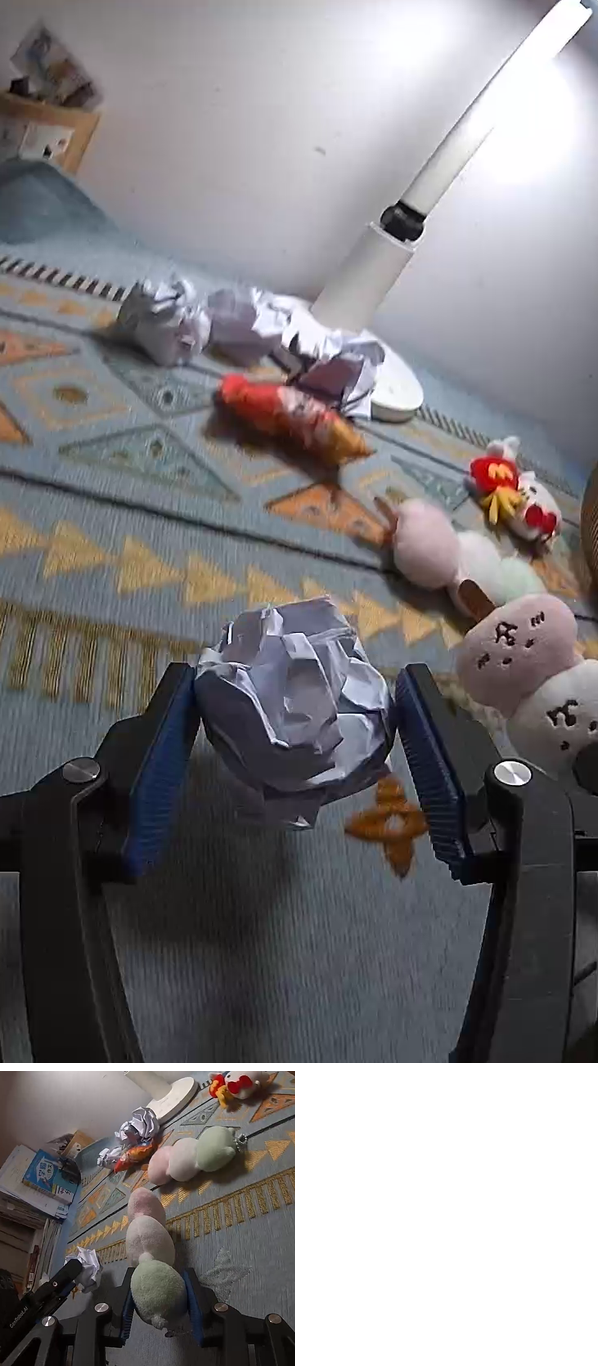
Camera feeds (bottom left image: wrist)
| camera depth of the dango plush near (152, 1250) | 121mm. |
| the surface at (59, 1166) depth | 540mm. |
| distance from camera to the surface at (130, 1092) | 385mm. |
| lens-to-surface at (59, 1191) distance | 582mm. |
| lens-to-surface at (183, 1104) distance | 262mm. |
